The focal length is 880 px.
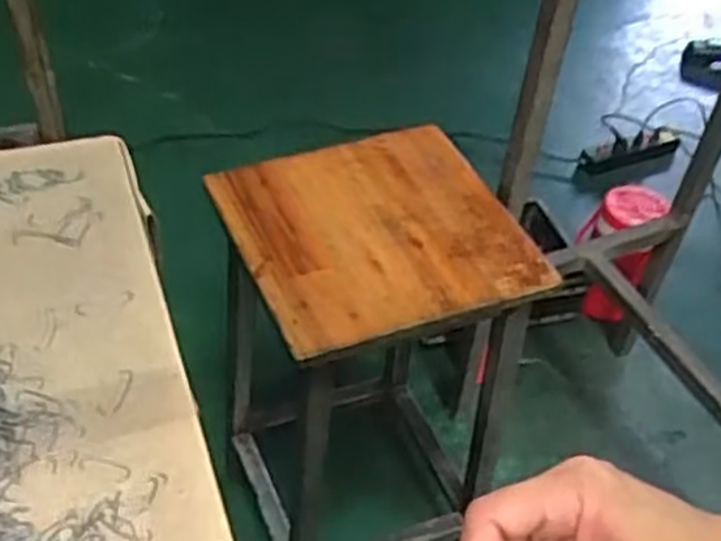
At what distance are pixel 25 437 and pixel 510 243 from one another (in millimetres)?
622

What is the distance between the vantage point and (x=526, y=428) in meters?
1.69

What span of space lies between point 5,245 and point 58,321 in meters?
0.09

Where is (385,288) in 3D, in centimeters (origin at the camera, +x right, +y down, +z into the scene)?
(2.7, 2.1, 93.0)

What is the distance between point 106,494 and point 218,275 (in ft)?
3.75

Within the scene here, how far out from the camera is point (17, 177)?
0.73 metres

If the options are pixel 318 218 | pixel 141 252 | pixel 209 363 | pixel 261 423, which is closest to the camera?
pixel 141 252

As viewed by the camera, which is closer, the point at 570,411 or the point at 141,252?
the point at 141,252

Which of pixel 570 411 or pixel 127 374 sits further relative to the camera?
pixel 570 411

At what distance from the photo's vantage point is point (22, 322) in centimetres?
62.6

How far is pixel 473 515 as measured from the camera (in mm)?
324

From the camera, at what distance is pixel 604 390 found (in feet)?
5.78

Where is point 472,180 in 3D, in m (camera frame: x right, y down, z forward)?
(0.141, -0.110, 1.115)

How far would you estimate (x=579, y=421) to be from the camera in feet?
5.65

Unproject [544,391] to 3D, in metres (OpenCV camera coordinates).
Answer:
(0.365, 0.242, 1.726)

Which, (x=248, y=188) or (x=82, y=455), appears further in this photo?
(x=248, y=188)

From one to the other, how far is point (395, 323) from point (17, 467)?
44.0 centimetres

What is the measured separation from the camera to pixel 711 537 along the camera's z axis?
314 millimetres

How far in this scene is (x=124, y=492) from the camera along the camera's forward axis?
534mm

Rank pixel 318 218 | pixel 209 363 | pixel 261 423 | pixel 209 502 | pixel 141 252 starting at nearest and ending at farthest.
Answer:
1. pixel 209 502
2. pixel 141 252
3. pixel 318 218
4. pixel 261 423
5. pixel 209 363

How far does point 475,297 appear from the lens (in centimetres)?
93.7

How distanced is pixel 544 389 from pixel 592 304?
22.8 centimetres

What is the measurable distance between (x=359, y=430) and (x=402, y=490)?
0.15 meters
